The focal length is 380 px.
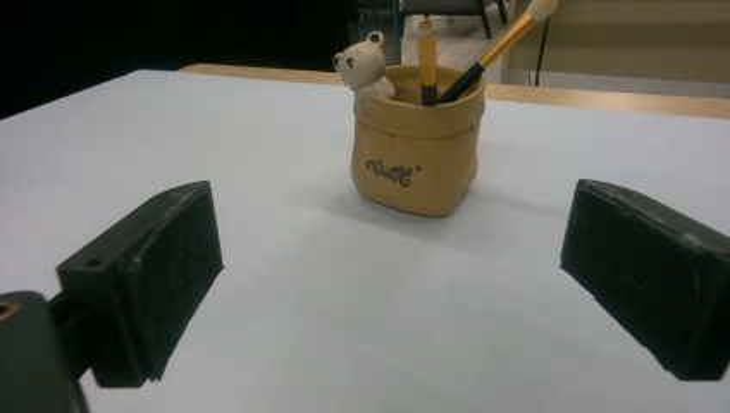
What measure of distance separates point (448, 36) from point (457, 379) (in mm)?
3483

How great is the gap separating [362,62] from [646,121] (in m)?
0.263

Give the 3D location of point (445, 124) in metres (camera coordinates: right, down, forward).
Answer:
(0.044, -0.044, 0.202)

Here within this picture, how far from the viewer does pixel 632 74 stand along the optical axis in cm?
128.9

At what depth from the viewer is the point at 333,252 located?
0.226 meters

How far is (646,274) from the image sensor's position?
7.1 cm

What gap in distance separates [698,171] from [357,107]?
23.4 cm

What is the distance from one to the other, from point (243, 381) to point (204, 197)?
0.117 m

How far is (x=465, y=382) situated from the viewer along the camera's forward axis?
15.4cm

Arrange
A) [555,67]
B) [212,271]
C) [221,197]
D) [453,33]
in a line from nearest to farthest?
[212,271] → [221,197] → [555,67] → [453,33]

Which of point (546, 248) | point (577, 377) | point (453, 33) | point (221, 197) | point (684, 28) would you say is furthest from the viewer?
point (453, 33)

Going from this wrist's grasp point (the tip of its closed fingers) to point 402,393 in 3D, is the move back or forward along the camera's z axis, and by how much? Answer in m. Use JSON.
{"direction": "forward", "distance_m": 0.041}

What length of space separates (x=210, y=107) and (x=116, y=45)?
1031mm

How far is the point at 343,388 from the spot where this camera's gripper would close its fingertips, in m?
0.086

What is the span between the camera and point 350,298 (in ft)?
0.642

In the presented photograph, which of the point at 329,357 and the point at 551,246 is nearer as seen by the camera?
the point at 329,357

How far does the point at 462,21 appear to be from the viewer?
11.809 feet

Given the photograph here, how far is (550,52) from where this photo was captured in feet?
4.475

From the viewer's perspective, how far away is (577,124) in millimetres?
322

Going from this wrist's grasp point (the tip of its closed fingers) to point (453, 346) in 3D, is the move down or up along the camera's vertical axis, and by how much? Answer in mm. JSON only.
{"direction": "down", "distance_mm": 57}

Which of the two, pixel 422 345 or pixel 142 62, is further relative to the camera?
pixel 142 62

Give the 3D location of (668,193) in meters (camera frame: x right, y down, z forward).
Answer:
(0.193, -0.008, 0.235)

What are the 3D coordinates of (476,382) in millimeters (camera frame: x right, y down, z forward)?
(46, 73, 153)

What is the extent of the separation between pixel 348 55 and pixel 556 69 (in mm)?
1447

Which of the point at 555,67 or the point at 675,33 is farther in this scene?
the point at 555,67

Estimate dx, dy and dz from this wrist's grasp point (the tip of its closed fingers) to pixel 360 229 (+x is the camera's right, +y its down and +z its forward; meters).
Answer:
(-0.011, 0.008, 0.128)

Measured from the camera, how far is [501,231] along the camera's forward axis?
22.4cm
